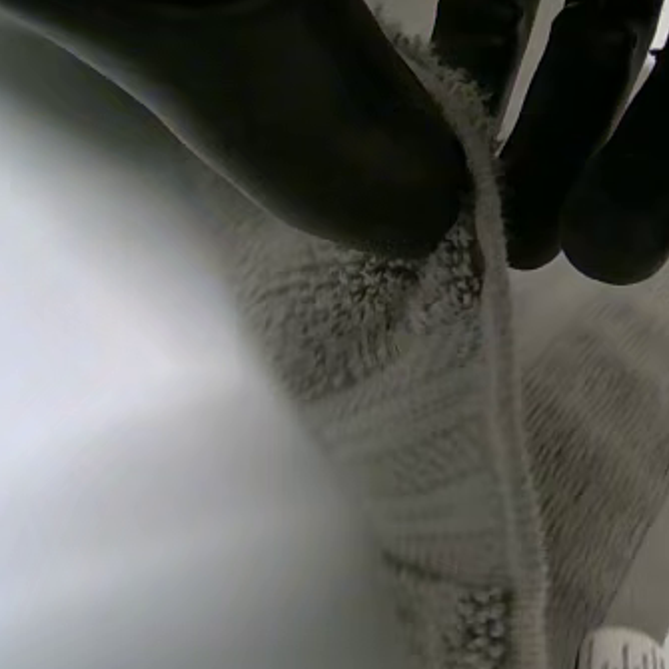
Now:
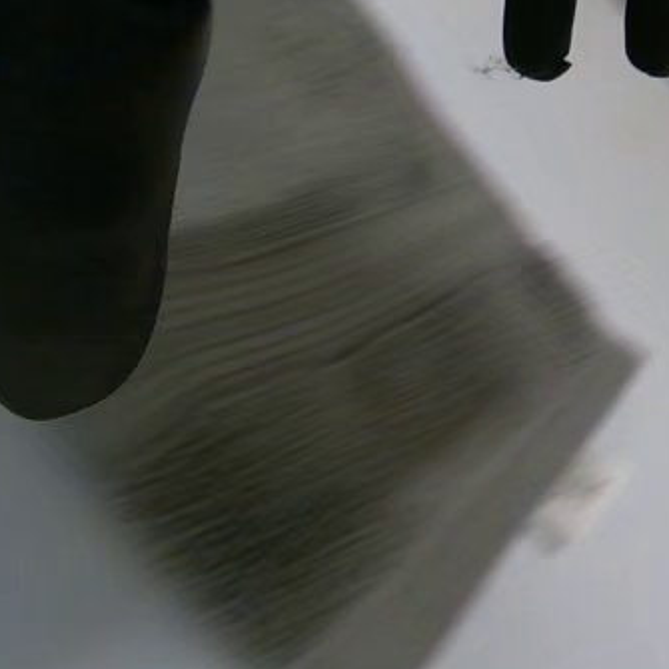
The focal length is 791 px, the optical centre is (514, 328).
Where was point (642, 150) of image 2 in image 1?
out of view
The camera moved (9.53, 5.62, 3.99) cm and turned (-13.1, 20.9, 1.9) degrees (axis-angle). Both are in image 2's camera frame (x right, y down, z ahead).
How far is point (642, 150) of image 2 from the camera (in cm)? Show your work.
In image 1: out of view, so can't triangulate
Depth by eye ≈ 54.4 cm
